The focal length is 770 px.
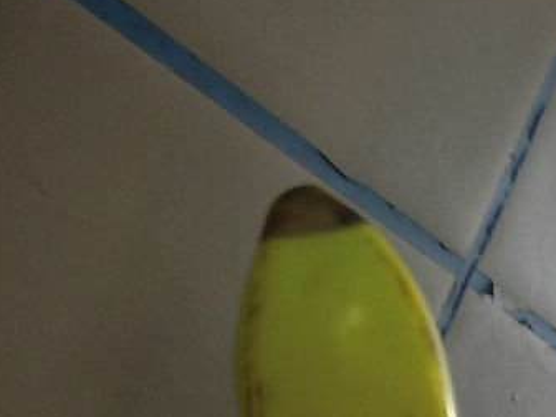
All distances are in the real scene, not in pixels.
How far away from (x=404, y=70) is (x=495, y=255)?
117mm

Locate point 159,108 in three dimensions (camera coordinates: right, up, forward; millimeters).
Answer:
(-42, 36, 279)

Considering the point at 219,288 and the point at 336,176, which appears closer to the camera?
the point at 219,288

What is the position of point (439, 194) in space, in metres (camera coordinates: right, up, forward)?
(0.077, 0.007, 0.366)

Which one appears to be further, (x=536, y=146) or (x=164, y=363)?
(x=536, y=146)

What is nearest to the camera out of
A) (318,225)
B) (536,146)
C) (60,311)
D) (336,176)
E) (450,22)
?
(318,225)

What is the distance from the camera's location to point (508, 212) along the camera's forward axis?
0.40 m

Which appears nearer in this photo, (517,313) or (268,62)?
(268,62)

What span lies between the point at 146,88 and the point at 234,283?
0.279ft

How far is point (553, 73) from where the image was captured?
0.40 meters

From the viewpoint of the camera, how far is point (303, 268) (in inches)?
4.75

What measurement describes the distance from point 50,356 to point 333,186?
0.435 ft

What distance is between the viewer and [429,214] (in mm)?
364

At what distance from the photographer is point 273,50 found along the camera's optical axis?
0.30 meters

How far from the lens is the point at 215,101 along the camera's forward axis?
0.956 ft

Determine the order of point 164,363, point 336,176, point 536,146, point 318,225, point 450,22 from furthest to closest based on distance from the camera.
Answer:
point 536,146, point 450,22, point 336,176, point 164,363, point 318,225

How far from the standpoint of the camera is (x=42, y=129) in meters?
0.26

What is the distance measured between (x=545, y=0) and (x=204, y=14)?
194mm

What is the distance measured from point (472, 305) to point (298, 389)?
299mm

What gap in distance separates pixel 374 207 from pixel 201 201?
8.8cm

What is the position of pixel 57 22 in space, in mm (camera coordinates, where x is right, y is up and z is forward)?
(-72, 61, 255)

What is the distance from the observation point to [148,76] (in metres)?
0.28

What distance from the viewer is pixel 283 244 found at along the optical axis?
12.6cm
